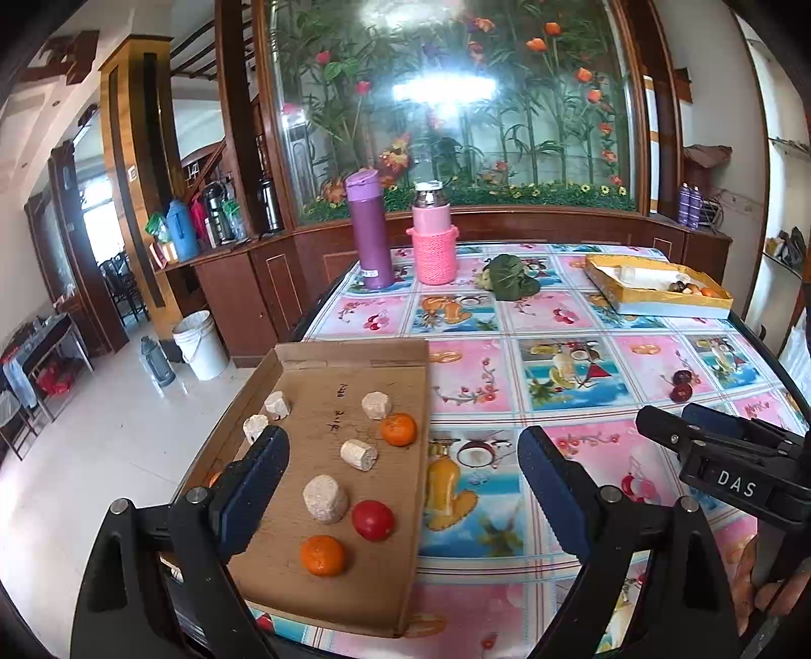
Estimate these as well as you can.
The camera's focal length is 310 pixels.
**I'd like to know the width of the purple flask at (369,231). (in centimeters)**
5.9 cm

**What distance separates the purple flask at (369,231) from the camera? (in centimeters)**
53.9 cm

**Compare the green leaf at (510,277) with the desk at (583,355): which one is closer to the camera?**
The desk

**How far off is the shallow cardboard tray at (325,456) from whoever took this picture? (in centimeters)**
27.3 cm

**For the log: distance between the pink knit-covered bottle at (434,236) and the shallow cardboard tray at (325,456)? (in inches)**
15.8 in

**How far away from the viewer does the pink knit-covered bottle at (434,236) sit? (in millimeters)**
519 mm

